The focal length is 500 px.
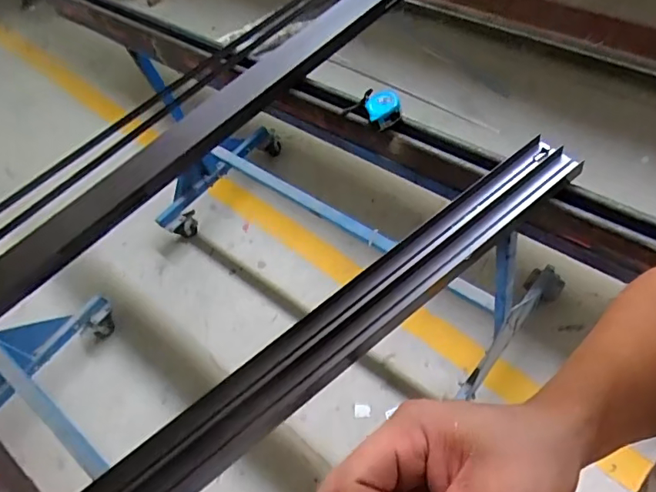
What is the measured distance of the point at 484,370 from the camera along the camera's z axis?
4.628 ft

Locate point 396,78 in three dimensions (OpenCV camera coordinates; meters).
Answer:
(0.364, -0.874, 2.610)

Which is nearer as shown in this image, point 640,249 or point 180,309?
point 640,249

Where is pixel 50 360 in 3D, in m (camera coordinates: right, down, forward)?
(-0.935, 0.394, 1.823)

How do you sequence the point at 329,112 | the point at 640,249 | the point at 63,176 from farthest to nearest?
the point at 63,176 > the point at 329,112 > the point at 640,249

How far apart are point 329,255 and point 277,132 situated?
632 millimetres

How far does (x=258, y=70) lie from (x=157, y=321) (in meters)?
1.19

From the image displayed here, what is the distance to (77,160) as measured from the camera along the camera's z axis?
1.20 meters

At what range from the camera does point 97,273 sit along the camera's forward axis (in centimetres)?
201.5

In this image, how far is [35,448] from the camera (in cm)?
179.5

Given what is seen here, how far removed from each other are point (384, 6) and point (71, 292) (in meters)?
1.50

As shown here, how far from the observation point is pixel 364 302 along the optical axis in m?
0.76

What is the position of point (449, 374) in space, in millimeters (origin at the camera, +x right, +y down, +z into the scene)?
(415, 438, 1657)

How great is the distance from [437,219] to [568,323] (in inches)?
38.58

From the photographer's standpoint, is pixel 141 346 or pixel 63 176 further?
pixel 141 346

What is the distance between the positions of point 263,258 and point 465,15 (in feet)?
4.97

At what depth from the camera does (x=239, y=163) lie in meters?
1.87

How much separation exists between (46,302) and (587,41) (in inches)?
94.39

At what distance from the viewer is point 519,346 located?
1468 millimetres

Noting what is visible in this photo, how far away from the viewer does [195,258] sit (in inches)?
86.84

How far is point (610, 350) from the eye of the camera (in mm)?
320

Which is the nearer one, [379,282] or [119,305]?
[379,282]

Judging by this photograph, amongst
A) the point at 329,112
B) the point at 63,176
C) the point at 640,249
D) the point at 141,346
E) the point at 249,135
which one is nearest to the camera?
the point at 640,249
